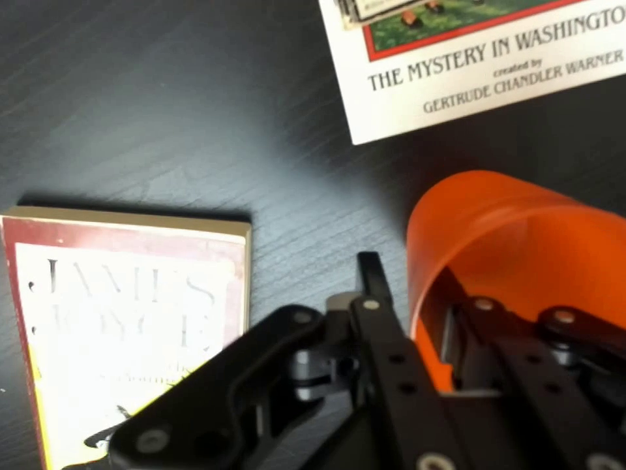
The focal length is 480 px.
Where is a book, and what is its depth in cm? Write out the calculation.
Location: (125, 314)
Opposite edges: (21, 340), (249, 299)
Size in the image = √((249 − 21)² + (340 − 299)²) = 232 px
True size ≈ 10.9 cm
Distance = focal length × true size / size in the image = 480 × 10.9 / 232 = 22.6 cm
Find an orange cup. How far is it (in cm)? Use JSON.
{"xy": [544, 261], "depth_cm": 20.5}
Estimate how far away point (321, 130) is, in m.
0.205
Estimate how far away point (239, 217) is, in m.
0.221
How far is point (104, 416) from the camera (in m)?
0.240
